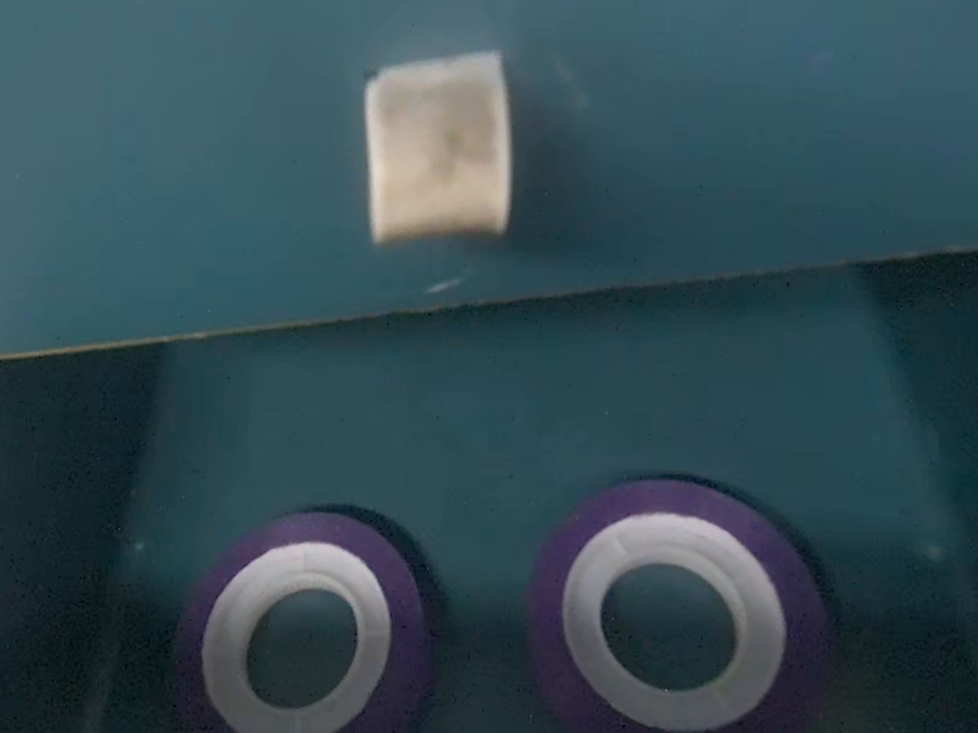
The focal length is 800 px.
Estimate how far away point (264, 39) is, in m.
0.085
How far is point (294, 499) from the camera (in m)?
0.193
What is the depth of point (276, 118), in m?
0.092
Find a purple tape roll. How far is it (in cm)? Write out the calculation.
Location: (654, 521)
Edge pixels: (530, 624), (829, 624)
Size in pixels = 829 - 530 = 299 px
Real size ≈ 5.7 cm
Distance from the camera = focal length * real size / size in pixels = 800 * 5.7 / 299 = 15.3 cm
